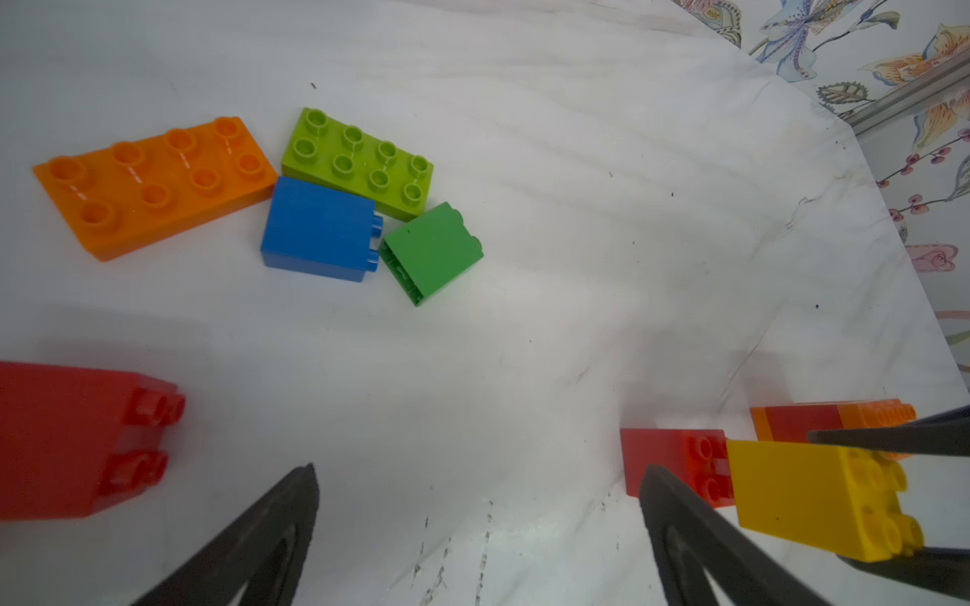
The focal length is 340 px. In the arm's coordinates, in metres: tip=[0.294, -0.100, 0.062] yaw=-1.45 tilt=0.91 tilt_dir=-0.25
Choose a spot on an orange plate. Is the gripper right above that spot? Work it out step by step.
Orange plate: at (152, 183)
Spot straight below the gripper: (425, 469)
Gap right in the picture: about -0.106 m
Gap up in the picture: about 0.089 m
Picture right, in the arm's axes = (cos(yaw), sin(yaw)) = (cos(-1.45), sin(-1.45)) = (0.121, -0.993)
Picture up, in the arm's axes = (-sin(yaw), cos(yaw)) = (0.993, 0.121)
Move = gap right * picture right + gap up * picture up = -0.106 * (0.121, -0.993) + 0.089 * (0.993, 0.121) = (0.076, 0.116) m
New position = tip + move = (0.294, -0.100) + (0.076, 0.116) = (0.370, 0.016) m
Length of the move = sqrt(0.076^2 + 0.116^2) = 0.139 m
Lined up (within 0.02 m)? 0.139 >= 0.02, so no
